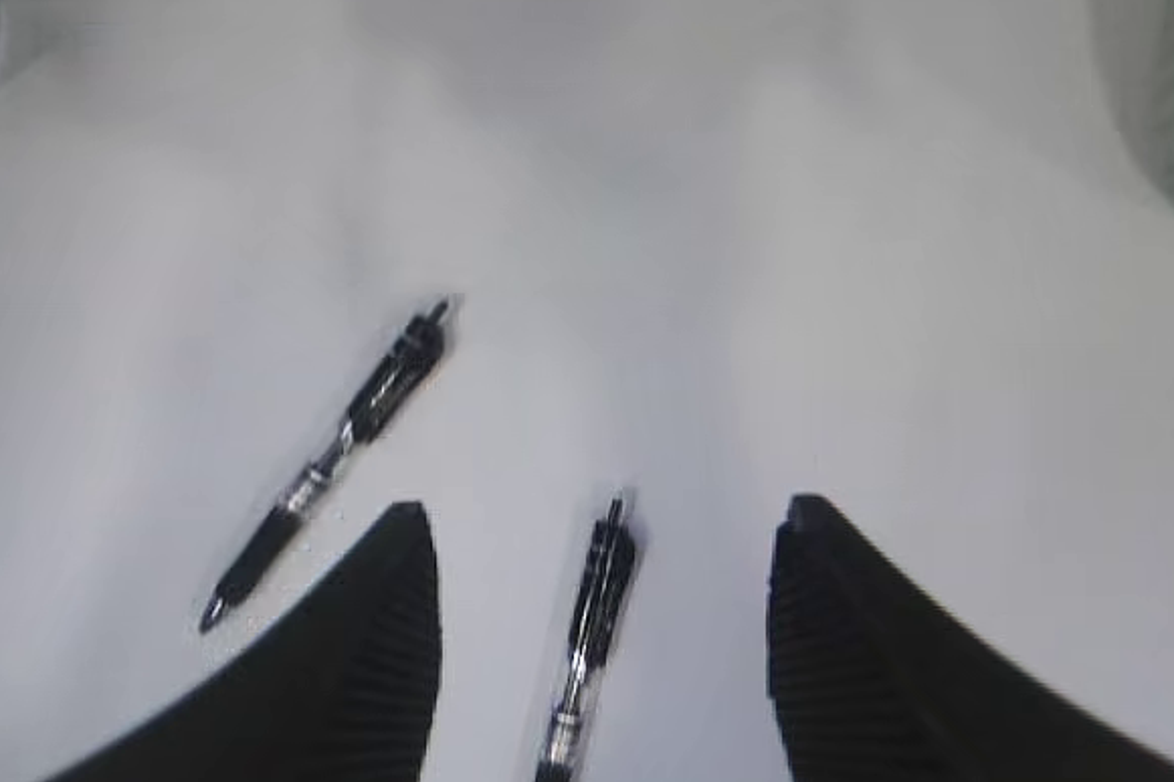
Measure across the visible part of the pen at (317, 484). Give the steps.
True size ≈ 14.5 cm
Edges: (209, 630), (449, 307)
Size in pixels = √((449 − 209)² + (630 − 307)²) = 402 px
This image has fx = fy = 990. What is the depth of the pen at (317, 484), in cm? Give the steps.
Distance = focal length × true size ÷ size in pixels = 990 × 14.5 ÷ 402 = 35.7 cm
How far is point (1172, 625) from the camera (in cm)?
31.6
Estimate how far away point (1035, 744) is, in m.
0.070
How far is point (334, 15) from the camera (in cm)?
35.5
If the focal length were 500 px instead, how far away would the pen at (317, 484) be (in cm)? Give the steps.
Distance = focal length × true size ÷ size in pixels = 500 × 14.5 ÷ 402 = 18.0 cm
